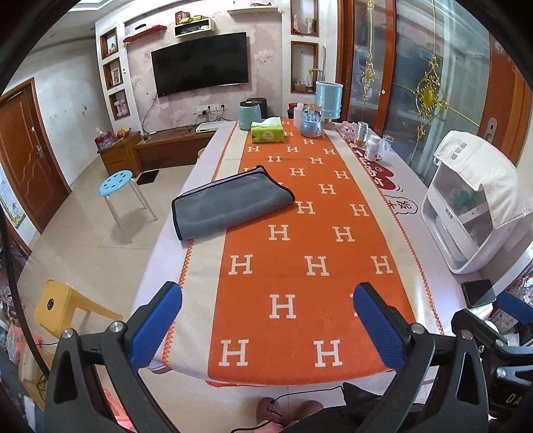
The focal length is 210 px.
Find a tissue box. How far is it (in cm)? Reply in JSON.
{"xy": [263, 133], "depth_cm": 78.4}
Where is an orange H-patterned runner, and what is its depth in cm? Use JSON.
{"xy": [285, 322], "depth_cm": 31.8}
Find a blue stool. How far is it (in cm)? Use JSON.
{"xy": [119, 179], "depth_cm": 124.5}
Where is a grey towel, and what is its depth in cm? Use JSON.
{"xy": [228, 202], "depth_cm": 52.1}
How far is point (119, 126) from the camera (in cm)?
201.4
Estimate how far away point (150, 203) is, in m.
1.784
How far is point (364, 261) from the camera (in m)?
0.397
